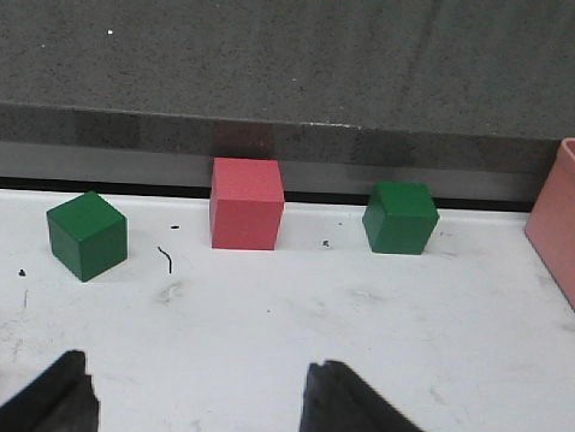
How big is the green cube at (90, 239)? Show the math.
Actual span ≈ 6.6 cm
Edge pixels: (71, 200), (106, 270)
Span in the image = √((106 - 71)² + (270 - 200)²) = 78 px
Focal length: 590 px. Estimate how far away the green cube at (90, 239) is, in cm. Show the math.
Depth = focal length · actual span / span in the image = 590 · 6.6 / 78 = 49.9 cm
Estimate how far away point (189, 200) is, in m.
0.592
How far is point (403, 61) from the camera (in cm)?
63.8
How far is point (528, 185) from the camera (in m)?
0.601
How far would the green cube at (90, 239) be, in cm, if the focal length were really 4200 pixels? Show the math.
Depth = focal length · actual span / span in the image = 4200 · 6.6 / 78 = 355.4 cm
